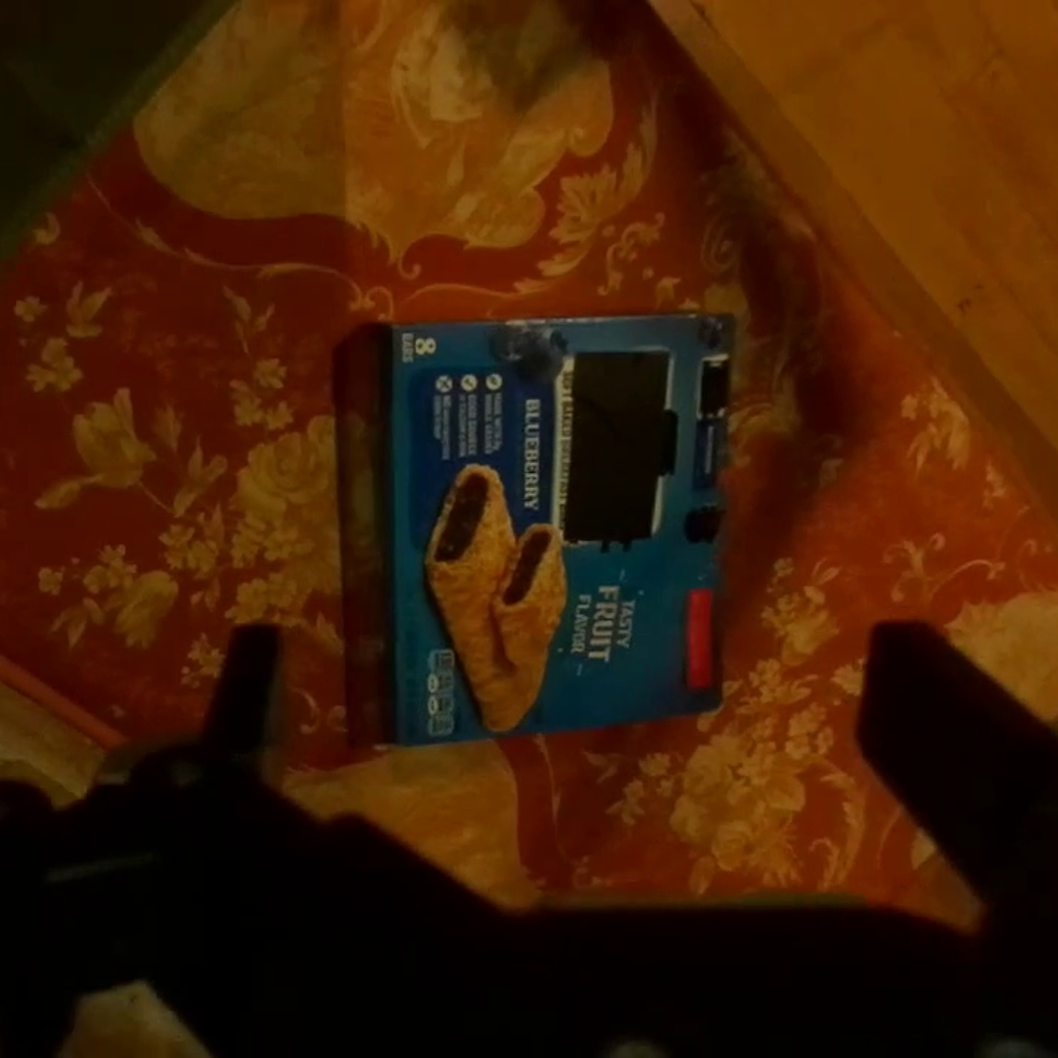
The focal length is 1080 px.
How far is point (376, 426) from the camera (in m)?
0.508
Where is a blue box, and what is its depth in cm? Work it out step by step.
Position in the image: (551, 513)
Endpoints: (560, 730), (562, 320)
Size in pixels = √((562 − 560)² + (730 − 320)²) = 410 px
Real size ≈ 21.0 cm
Distance = focal length × real size ÷ size in pixels = 1080 × 21.0 ÷ 410 = 55.3 cm
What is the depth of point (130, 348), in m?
0.492
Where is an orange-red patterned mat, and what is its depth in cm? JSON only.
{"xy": [207, 513], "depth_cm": 52.0}
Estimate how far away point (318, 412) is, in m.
0.516
